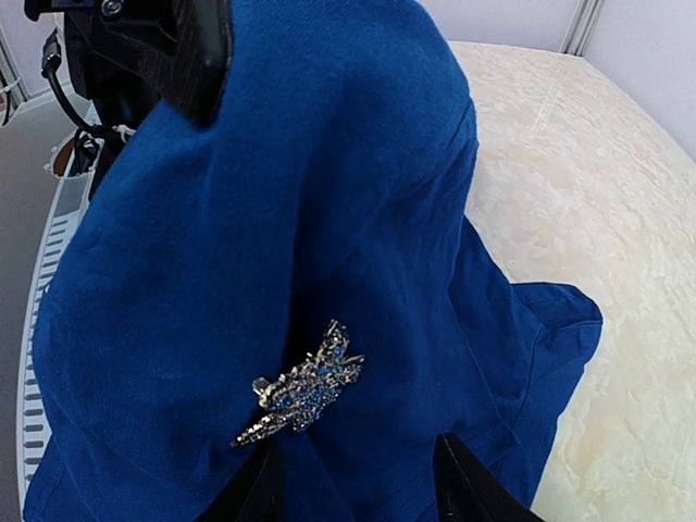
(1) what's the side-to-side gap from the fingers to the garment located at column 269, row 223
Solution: About 0.6 in to the left, I think.
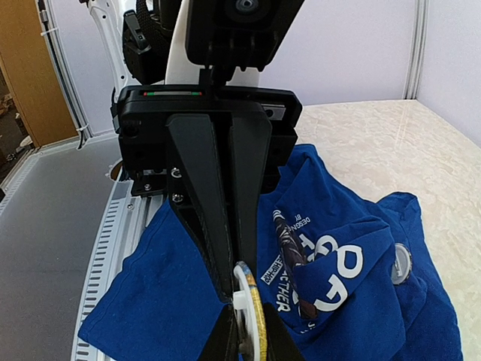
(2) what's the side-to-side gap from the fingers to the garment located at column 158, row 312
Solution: About 3.8 in to the left, I think.
